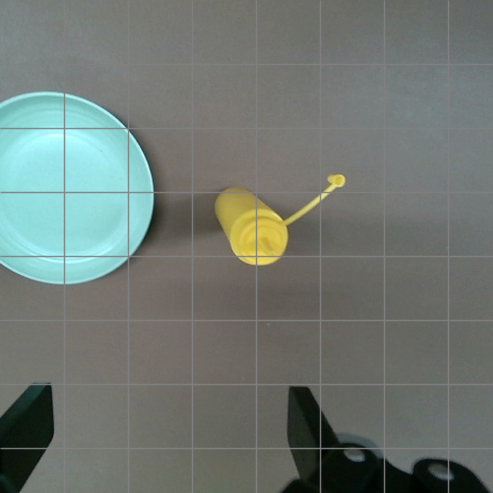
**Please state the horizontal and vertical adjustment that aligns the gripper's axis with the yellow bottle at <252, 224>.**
Right by 53 millimetres, up by 61 millimetres.

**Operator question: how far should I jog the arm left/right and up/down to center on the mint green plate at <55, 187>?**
Left by 144 millimetres, up by 94 millimetres.

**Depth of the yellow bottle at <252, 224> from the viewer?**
315 millimetres.

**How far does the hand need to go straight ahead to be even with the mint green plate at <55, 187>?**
284 millimetres.

